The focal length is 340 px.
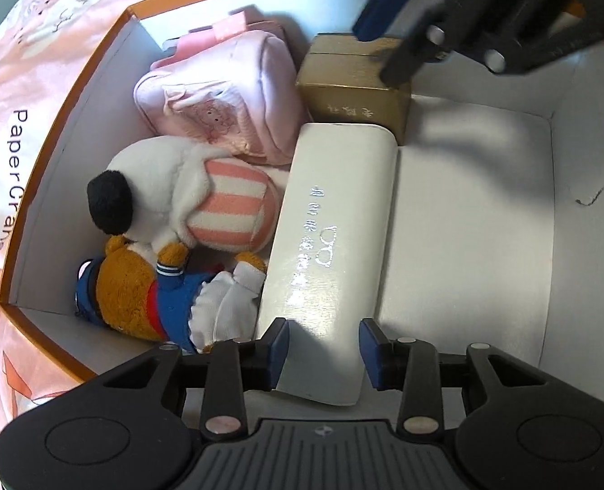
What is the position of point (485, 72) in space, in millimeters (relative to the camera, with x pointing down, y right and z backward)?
(-109, 113, -167)

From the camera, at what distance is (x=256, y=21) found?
0.178m

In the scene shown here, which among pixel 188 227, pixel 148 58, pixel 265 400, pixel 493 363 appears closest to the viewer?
pixel 493 363

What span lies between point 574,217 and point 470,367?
12.4 centimetres

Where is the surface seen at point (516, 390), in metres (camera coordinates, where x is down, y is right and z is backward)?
(0.034, 0.049, -0.061)

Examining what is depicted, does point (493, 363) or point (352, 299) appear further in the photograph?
point (352, 299)

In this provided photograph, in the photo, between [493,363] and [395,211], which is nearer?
[493,363]

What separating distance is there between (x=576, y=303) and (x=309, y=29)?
0.710ft

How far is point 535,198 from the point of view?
0.173m

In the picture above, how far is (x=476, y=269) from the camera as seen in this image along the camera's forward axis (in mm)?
174

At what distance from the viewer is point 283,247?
0.589 feet

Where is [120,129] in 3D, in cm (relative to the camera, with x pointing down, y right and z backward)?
(-7.9, -12.6, -19.8)

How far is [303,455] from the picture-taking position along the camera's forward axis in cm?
5.0

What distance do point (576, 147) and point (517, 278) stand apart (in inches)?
3.40

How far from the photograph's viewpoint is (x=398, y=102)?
168mm

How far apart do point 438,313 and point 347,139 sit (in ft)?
0.366

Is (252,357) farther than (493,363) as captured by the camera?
Yes

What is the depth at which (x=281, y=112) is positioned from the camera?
0.177m

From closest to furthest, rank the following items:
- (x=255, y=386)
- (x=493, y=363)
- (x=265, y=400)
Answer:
(x=493, y=363), (x=255, y=386), (x=265, y=400)

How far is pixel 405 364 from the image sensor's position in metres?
0.101

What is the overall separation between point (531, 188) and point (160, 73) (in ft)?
0.796

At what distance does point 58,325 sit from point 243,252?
0.118 m

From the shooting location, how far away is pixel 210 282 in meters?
0.168
